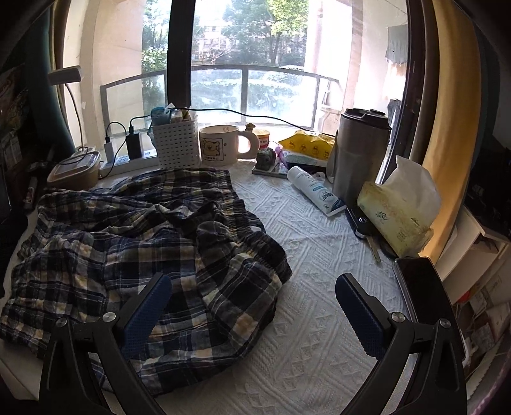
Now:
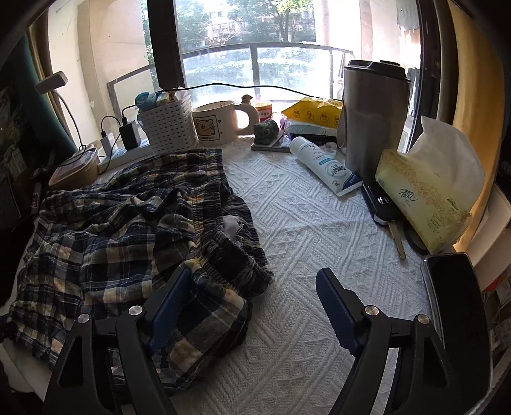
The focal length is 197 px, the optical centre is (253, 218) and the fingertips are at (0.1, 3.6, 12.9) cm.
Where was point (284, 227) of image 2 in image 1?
[289, 238]
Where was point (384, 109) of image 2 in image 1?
[368, 151]
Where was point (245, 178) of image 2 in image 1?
[251, 198]
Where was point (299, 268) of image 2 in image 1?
[304, 267]
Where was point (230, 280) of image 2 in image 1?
[274, 267]
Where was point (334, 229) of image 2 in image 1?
[326, 240]
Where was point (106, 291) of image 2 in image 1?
[140, 288]
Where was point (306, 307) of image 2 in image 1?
[313, 294]
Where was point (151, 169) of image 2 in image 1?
[164, 181]
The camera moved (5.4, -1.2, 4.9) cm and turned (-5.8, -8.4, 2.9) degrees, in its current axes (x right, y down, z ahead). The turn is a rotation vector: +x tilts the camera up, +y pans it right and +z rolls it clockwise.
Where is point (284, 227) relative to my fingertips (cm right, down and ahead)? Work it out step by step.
In image 1: (289, 238)
Lens distortion: small
Without the rotation = (289, 238) rotated by (5.8, 8.4, -2.9) degrees = (320, 216)
Disparity in x = 320 - 284 = 36 px
Pixels from centre = 320 - 253 = 67 px
Depth = (focal length * move right - pixels from centre * move ahead) / disparity = (197 * 5.4 - 67 * 4.9) / 36 = (1063.8 - 328.3) / 36 = 735.5 / 36 = 20.4 cm
Right of the camera = (x - centre x) * depth / focal length = (284 - 253) * 20.4 / 197 = 3.2 cm
Down from the camera = (y - centre y) * depth / focal length = (227 - 218) * 20.4 / 197 = 0.9 cm
Offset = (right, down, depth) - fingertips = (3.2, 0.9, 20.4) - (0.1, 3.6, 12.9) = (3.1, -2.7, 7.5) cm
Between the fingers? no
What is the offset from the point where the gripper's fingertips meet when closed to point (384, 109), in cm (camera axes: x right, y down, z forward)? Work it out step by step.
In image 1: (368, 151)
Lens distortion: too large to triangulate
Depth by eye: about 15.9 cm
Right of the camera: about 14.7 cm
Down from the camera: about -12.3 cm
Offset = (right, down, depth) - fingertips = (14.7, -12.3, 15.9) - (0.1, 3.6, 12.9) = (14.6, -15.9, 3.0) cm
Between the fingers? no
